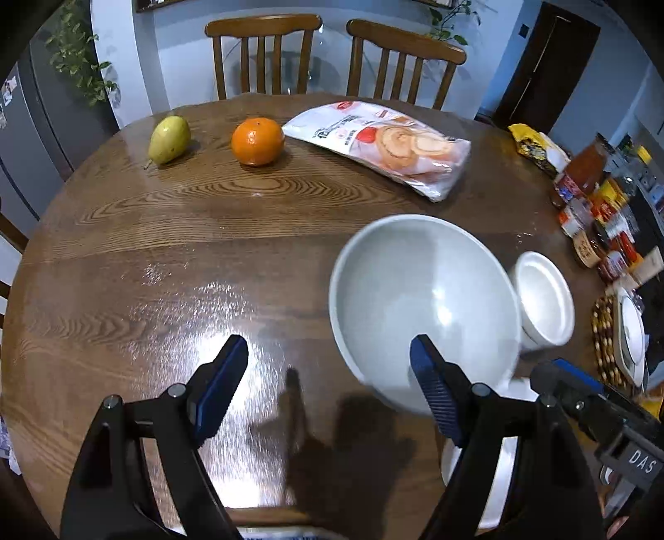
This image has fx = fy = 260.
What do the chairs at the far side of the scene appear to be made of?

The chairs appear to be made of wood.

Let me check the distance from the wide bowl near (418, 299) to point (216, 335). Answer in a sentence.

My estimate is 166 millimeters.

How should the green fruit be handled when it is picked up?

It should be grasped gently around its body so that it is not bruised.

Which of the pear near (169, 138) and the wide bowl near (418, 299) is at the front, depth-wise? Answer in a sentence.

The wide bowl sits closer.

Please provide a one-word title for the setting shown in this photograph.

Kitchen

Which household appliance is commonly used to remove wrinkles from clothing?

An iron

Is point (380, 406) less than 100 millimeters away from where the picture was taken? Answer yes or no.

no

